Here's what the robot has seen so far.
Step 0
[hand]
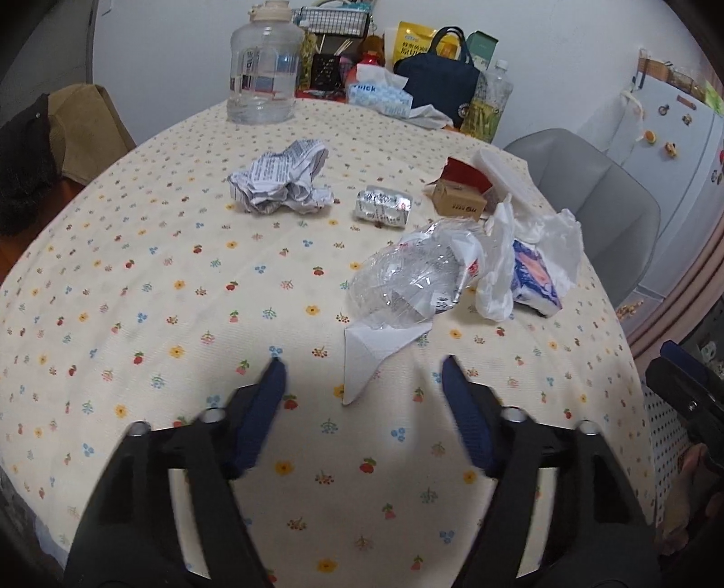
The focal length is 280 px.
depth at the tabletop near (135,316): 125 mm.
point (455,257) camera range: 135 mm.
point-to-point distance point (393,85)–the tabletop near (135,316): 627 mm.
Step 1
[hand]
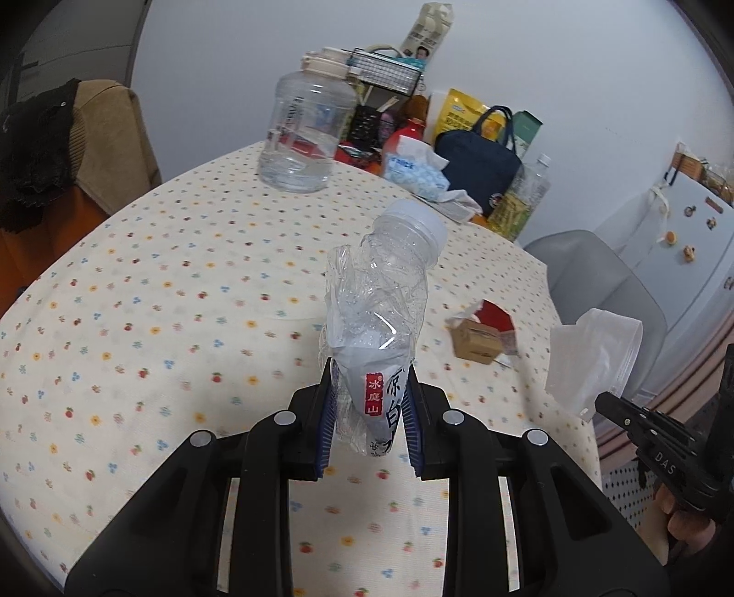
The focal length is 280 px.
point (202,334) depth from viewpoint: 186 mm.
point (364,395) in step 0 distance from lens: 129 mm.
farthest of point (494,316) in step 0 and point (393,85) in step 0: Point (393,85) in step 0.
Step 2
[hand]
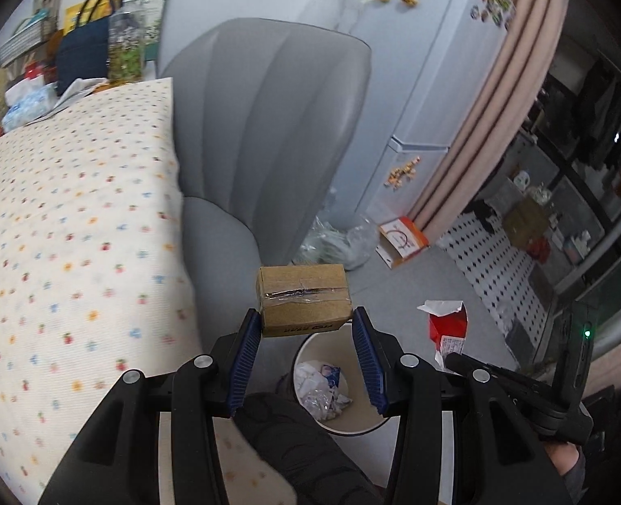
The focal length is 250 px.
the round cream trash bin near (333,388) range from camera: 620 mm.
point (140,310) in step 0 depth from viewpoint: 129 mm.
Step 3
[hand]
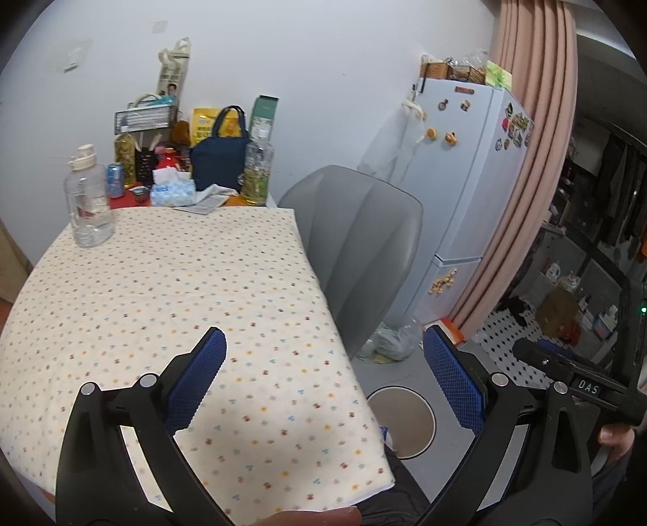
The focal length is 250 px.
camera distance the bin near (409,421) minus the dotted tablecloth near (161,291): 303 mm.
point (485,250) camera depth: 1229 mm.
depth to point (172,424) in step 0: 96 mm.
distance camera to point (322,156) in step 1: 378 mm.
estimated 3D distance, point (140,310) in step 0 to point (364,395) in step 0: 141 mm.
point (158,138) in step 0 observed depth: 295 mm.
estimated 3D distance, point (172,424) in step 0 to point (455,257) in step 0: 162 mm.
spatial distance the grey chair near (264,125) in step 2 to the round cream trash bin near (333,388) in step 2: 665 mm.
